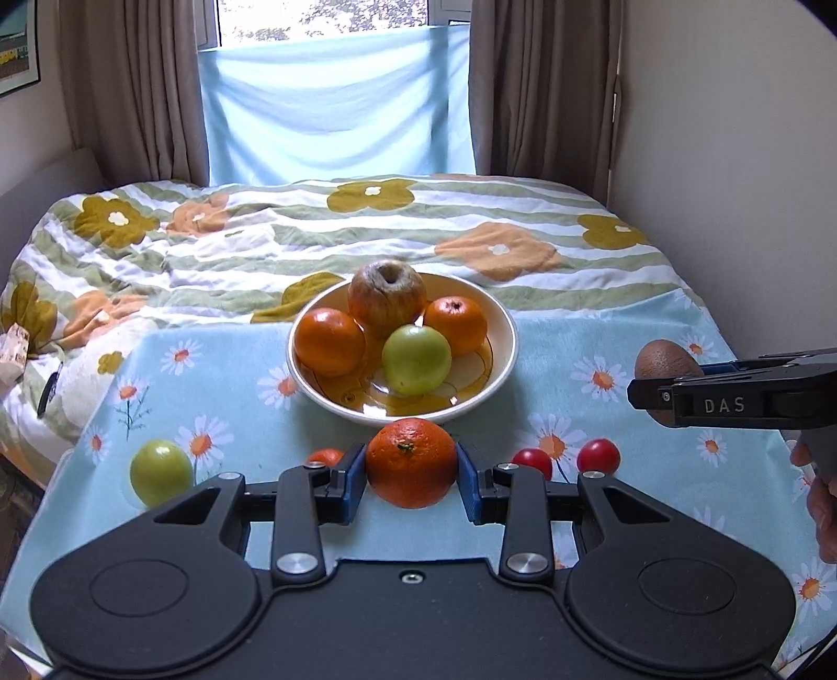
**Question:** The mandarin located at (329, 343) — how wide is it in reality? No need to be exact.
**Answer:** About 6 cm.

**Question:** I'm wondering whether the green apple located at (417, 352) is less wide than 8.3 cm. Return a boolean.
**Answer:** True

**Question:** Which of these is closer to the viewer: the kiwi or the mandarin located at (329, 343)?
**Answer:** The kiwi.

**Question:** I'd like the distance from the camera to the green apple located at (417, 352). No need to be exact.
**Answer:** About 29 cm.

